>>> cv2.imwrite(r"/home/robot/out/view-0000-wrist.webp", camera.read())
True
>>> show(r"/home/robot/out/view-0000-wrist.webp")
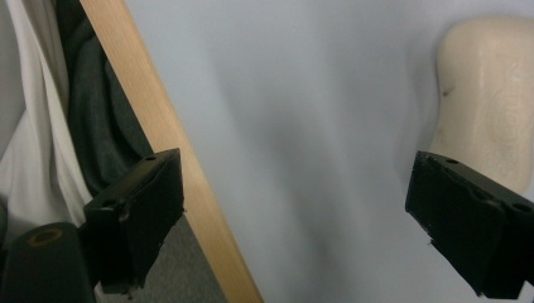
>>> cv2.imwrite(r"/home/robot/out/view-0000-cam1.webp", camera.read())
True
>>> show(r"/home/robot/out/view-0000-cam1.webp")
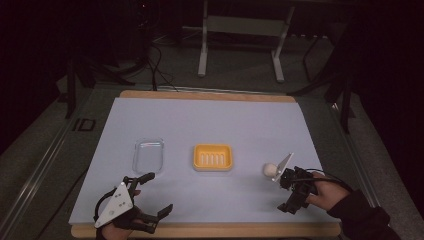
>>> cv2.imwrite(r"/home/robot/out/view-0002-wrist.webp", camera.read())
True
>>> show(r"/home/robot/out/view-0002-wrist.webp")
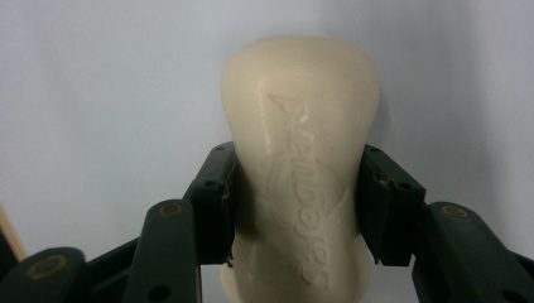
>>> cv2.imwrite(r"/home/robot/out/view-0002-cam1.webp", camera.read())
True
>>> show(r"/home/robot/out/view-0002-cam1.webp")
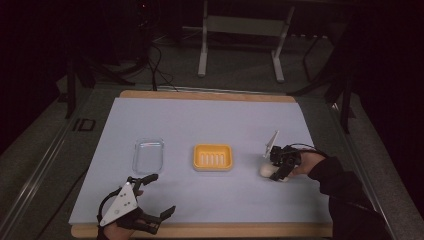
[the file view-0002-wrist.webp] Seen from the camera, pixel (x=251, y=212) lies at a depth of 7.7 cm.
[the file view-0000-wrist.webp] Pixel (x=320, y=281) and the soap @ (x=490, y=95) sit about 14.3 cm from each other.
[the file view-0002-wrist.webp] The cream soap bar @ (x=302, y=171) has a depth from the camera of 7.0 cm.
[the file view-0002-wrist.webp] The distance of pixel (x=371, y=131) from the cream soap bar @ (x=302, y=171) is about 6.9 cm.
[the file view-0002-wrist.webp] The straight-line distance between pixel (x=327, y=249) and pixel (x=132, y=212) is 10.9 cm.
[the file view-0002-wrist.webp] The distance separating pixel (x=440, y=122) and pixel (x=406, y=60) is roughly 3.2 cm.
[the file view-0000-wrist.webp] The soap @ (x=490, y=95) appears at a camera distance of 12.5 cm.
